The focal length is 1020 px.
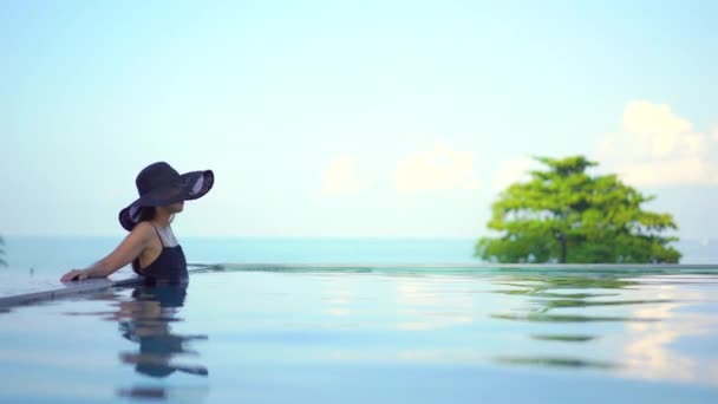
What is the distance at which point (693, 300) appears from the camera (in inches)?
241

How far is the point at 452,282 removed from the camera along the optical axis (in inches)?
323

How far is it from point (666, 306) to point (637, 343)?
81.3 inches

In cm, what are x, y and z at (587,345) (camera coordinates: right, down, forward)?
(79, 49, 350)

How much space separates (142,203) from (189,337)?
2742mm

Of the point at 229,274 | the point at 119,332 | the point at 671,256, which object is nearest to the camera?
the point at 119,332

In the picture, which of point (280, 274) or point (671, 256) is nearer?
point (280, 274)

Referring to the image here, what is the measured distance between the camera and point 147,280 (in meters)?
6.72

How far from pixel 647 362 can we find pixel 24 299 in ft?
11.2

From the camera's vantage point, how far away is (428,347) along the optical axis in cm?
344

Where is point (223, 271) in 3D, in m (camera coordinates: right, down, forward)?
(-1.40, 0.71, 10.51)

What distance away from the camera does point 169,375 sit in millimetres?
2668

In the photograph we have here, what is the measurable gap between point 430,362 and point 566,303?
2.80 meters

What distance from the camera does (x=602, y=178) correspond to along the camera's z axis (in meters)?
35.3

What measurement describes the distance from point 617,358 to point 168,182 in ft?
12.8

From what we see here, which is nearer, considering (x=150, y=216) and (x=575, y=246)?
(x=150, y=216)

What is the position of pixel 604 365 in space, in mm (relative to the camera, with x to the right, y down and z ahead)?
(718, 479, 2980)

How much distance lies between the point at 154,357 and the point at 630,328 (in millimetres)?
2041

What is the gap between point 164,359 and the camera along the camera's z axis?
2.98 m

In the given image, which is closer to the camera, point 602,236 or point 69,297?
point 69,297

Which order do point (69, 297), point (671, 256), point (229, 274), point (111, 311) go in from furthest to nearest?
point (671, 256), point (229, 274), point (69, 297), point (111, 311)

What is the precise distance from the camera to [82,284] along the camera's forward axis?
614 cm

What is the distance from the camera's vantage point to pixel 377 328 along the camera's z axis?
414cm
